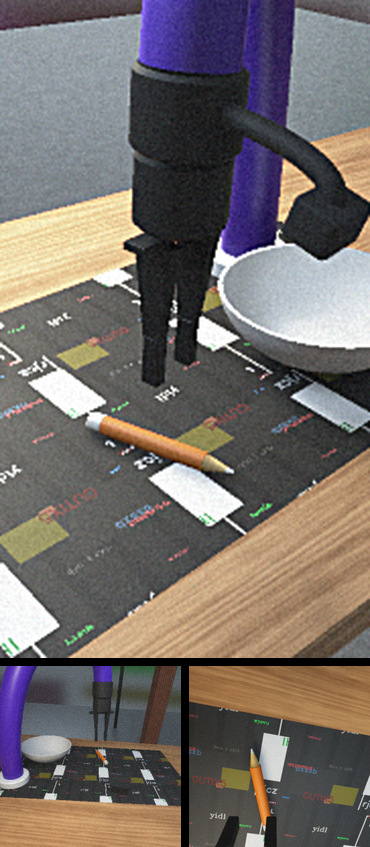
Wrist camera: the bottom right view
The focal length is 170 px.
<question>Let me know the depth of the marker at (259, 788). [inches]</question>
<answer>Close to 8.5 in.</answer>
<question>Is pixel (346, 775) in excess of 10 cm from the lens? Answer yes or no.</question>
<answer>yes</answer>
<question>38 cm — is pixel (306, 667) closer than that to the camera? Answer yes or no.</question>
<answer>yes</answer>
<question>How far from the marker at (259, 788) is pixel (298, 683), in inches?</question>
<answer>That's roughly 5.3 in.</answer>
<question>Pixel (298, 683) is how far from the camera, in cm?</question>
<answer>The depth is 19.6 cm.</answer>
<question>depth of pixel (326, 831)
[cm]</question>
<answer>Estimated at 25.8 cm.</answer>
